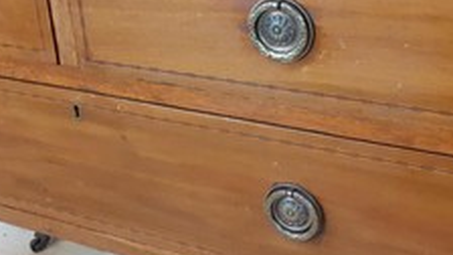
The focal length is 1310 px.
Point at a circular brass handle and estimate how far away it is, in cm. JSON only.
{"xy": [282, 29], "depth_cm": 130.6}
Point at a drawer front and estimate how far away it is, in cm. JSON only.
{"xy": [215, 193], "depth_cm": 145.1}
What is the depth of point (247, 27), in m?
1.325
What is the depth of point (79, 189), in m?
1.573
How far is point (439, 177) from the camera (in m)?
1.293
